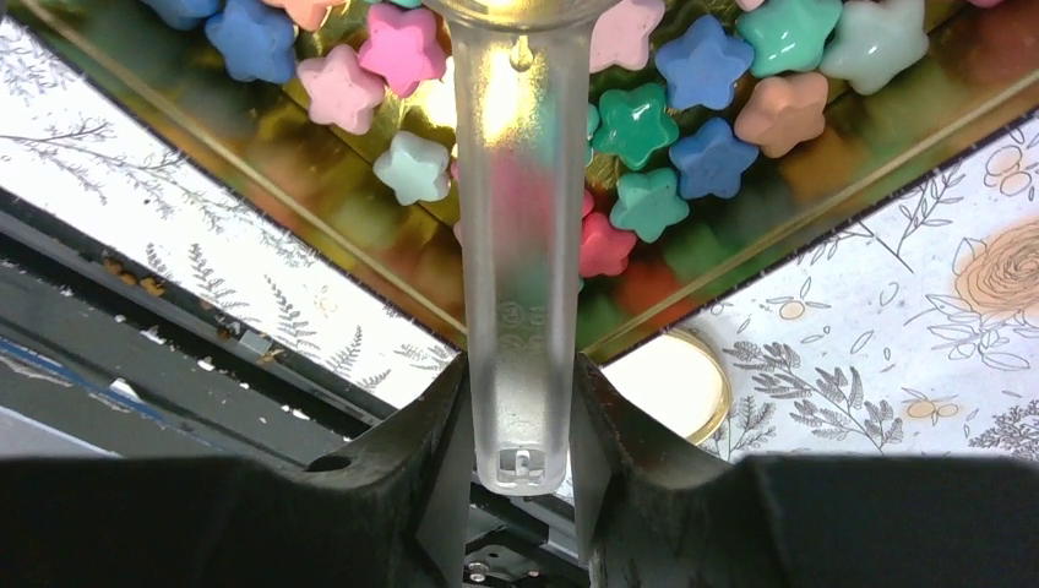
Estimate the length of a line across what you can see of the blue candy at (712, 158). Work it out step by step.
Real span ≈ 2.1 cm
Opposite edges: (683, 196), (733, 134)
Span in pixels = √((733 - 683)² + (196 - 134)²) = 80 px
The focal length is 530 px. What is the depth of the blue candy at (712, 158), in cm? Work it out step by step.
Depth = focal length × real span / span in pixels = 530 × 2.1 / 80 = 13.9 cm
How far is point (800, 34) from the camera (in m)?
0.128
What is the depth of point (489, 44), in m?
0.088
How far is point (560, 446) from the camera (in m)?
0.129
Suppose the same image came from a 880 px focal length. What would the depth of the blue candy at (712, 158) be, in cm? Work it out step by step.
Depth = focal length × real span / span in pixels = 880 × 2.1 / 80 = 23.1 cm
